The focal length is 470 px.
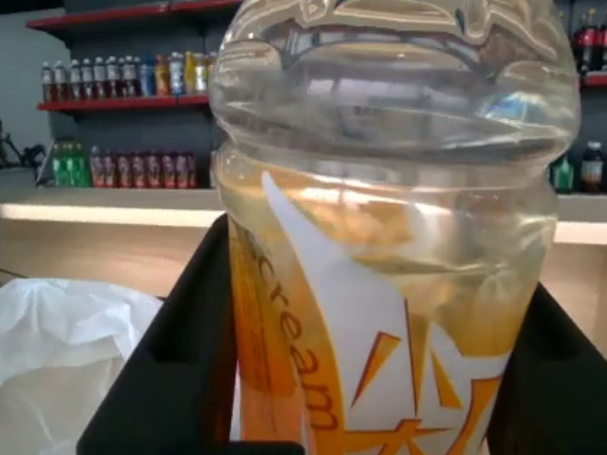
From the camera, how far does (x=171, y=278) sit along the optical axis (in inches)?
26.04

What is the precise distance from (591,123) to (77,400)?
1857 millimetres

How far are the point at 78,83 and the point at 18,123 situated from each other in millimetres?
724

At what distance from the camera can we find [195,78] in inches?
76.66

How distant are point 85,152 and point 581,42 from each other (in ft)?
6.592

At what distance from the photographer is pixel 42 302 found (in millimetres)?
447

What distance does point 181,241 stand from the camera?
0.631 m

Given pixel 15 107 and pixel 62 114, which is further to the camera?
pixel 15 107

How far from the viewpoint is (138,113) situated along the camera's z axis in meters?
2.066

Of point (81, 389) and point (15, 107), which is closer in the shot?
point (81, 389)

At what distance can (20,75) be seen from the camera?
241.4 centimetres

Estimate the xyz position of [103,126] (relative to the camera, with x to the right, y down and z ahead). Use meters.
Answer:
(-0.884, -0.445, 2.104)

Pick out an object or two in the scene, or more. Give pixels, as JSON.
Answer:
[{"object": "bottle", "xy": [389, 253]}]

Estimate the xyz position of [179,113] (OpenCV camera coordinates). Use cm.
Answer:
(-53.1, -48.8, 204.3)

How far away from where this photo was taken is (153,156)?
6.719 feet

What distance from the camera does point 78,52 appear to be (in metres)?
2.131

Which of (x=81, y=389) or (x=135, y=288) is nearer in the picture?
(x=81, y=389)

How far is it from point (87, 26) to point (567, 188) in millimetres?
2011
